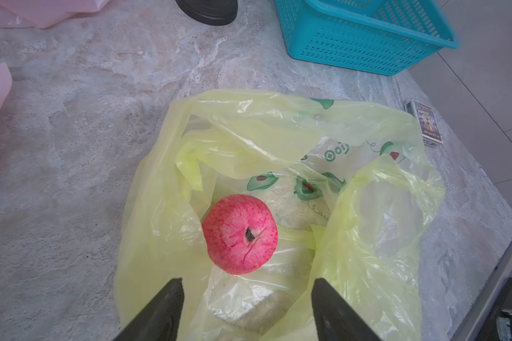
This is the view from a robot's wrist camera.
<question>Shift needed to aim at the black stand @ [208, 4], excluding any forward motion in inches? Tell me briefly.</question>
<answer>Approximately 2.8 inches left and 6.8 inches up.</answer>
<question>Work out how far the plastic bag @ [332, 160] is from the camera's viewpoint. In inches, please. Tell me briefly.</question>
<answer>About 10.1 inches.</answer>
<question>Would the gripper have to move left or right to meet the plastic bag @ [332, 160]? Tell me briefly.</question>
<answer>Right, judging by the image.</answer>
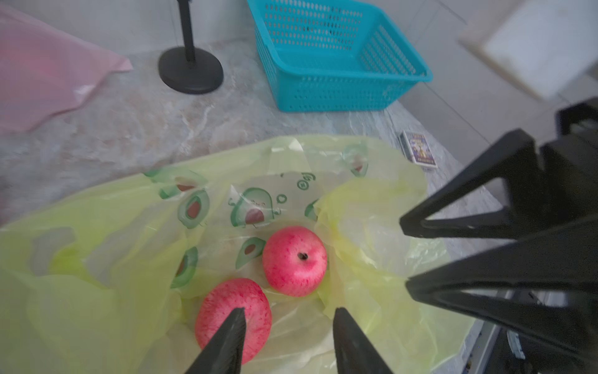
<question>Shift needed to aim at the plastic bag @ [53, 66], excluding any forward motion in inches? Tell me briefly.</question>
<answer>Approximately 11.0 inches left and 4.1 inches up.</answer>
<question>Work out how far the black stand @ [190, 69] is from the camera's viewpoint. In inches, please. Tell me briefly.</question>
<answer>About 15.0 inches.</answer>
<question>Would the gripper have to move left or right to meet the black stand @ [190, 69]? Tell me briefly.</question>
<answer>Left, judging by the image.</answer>
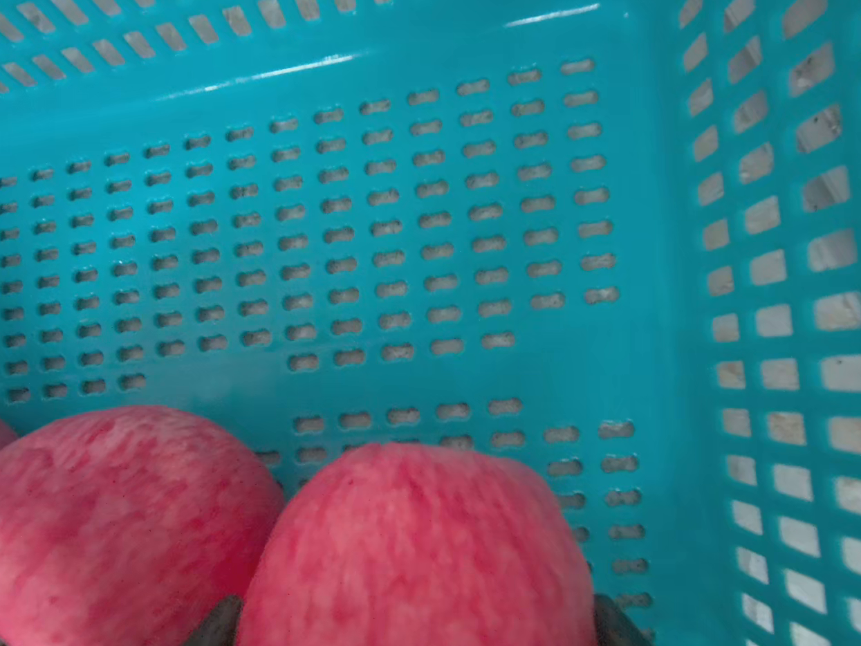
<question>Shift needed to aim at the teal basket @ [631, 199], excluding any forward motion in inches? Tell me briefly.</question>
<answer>Approximately 2.5 inches right and 2.4 inches up.</answer>
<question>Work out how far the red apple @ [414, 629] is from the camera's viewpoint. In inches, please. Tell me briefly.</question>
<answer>About 2.6 inches.</answer>
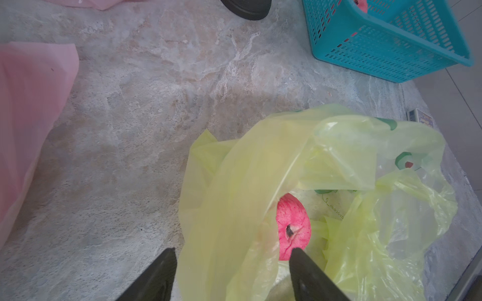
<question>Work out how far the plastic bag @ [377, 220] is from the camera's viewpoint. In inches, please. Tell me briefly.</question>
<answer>About 7.8 inches.</answer>
